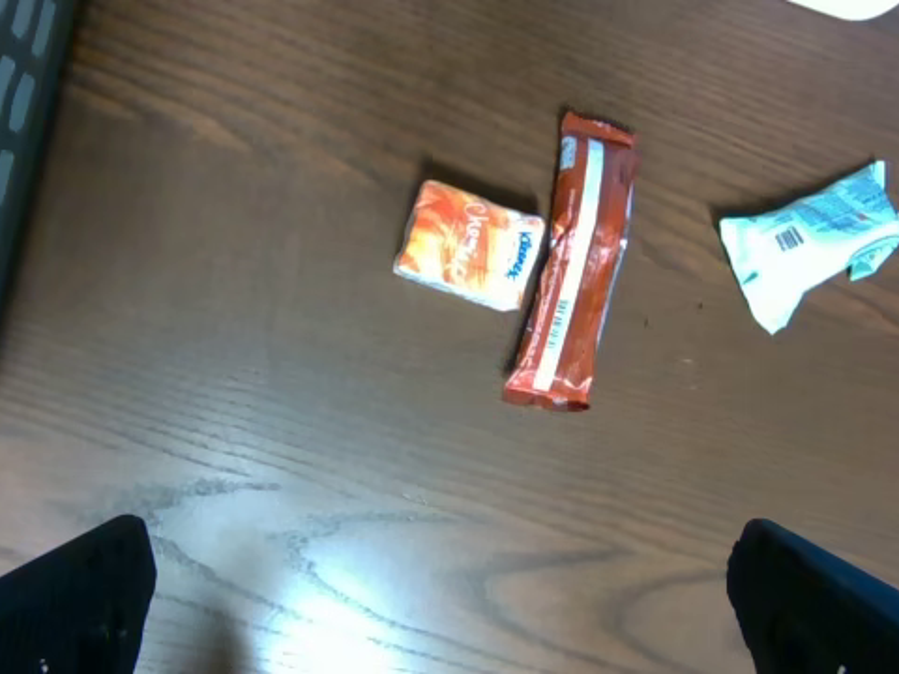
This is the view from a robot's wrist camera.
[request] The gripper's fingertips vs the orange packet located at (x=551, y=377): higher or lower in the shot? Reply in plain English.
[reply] The gripper's fingertips are lower in the shot.
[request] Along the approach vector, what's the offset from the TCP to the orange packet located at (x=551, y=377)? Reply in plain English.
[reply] Around 233 mm to go.
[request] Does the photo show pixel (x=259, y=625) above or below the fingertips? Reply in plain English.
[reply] Pixel (x=259, y=625) appears below the fingertips in the photo.
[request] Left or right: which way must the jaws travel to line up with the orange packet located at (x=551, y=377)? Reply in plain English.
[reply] Looks like right.
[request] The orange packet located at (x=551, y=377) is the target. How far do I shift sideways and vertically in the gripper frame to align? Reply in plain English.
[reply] Go 65 mm to the right and 101 mm down.
